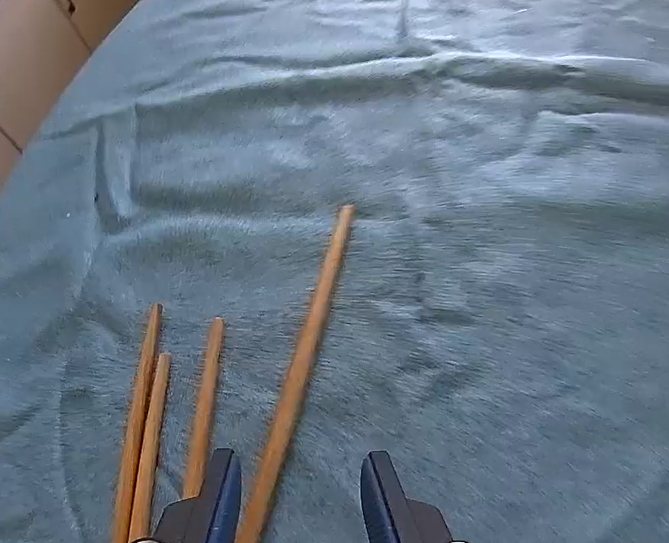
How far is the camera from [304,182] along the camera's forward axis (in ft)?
0.73

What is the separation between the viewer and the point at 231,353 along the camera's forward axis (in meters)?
0.18

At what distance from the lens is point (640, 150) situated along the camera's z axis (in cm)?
20.0

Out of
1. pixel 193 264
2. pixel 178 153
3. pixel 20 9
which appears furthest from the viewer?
pixel 20 9

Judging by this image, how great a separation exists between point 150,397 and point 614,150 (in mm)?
246

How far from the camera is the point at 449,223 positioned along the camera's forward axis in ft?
0.64

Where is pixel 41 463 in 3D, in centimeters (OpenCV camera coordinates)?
(-13.3, 8.3, 17.0)

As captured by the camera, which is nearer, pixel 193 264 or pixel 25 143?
pixel 193 264

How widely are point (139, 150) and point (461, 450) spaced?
0.790 ft

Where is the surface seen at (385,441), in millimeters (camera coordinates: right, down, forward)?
(18, 58, 154)

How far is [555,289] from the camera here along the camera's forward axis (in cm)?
17.2

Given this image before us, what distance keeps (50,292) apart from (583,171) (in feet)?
0.91

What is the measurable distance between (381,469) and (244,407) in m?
0.08

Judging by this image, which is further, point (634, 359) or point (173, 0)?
point (173, 0)

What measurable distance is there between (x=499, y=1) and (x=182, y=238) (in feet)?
0.92

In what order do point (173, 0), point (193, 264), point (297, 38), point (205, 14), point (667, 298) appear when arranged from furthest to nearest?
point (173, 0), point (205, 14), point (297, 38), point (193, 264), point (667, 298)

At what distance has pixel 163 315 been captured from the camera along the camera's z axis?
0.20 m

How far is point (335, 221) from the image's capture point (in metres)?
0.20

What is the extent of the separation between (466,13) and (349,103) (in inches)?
5.08

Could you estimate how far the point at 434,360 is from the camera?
166 millimetres

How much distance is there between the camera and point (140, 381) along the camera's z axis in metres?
0.18

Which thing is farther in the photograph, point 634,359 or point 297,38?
point 297,38

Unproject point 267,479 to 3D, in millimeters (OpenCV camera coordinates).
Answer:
(-23, 71, 149)
